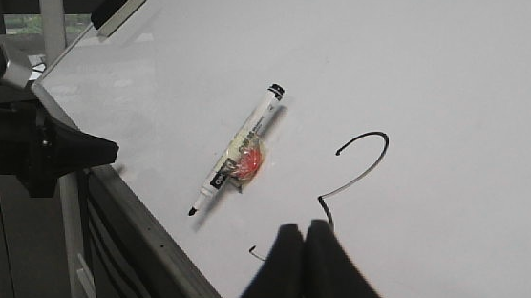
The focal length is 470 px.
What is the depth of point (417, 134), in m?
0.34
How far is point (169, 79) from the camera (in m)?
0.61
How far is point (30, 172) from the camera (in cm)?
41.6
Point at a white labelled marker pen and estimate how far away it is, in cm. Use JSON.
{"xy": [258, 120], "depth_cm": 41.5}
